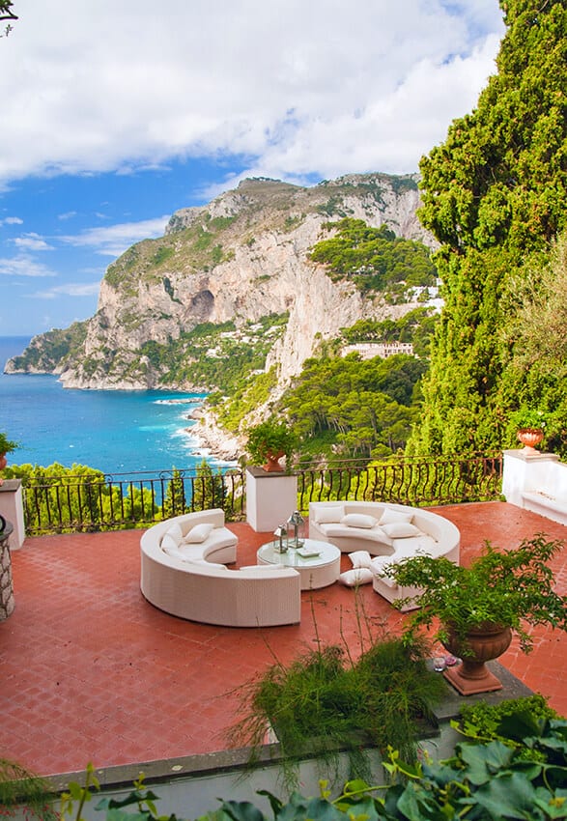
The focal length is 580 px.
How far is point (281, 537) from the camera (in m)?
5.953
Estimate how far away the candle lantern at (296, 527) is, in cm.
600.0
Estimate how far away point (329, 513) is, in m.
6.895
